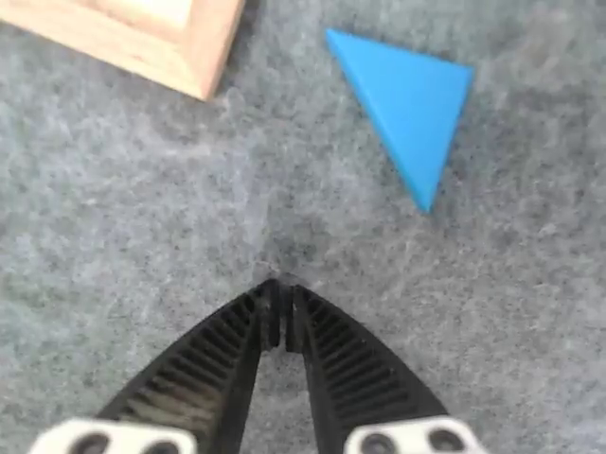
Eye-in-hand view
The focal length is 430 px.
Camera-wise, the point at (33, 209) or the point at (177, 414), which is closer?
The point at (177, 414)
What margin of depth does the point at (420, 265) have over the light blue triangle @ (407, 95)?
2.2 cm
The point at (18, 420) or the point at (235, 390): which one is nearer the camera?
The point at (235, 390)
